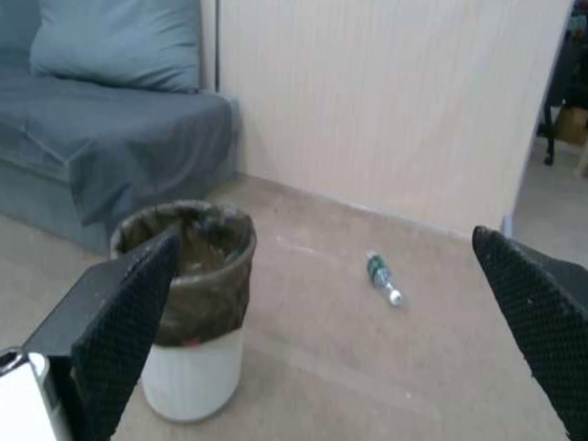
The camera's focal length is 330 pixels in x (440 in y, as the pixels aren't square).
Prompt: Roughly how much farther back than point x=5, y=319 is point x=521, y=43? I need it in cm.
Response: 36.2 cm.

Prompt: Which is at less depth: point x=394, y=298 or point x=274, y=70?
Response: Point x=394, y=298.

Prompt: What depth would a depth sensor at the camera report for point x=74, y=18? I need it in cm.
Response: 141.0 cm.

Prompt: Tell me the distance from the viewpoint to point x=399, y=107. I need it in cm.
Response: 136.4 cm.

Prompt: Depth to point x=101, y=234, please. I need it in cm.
Response: 100.8 cm.

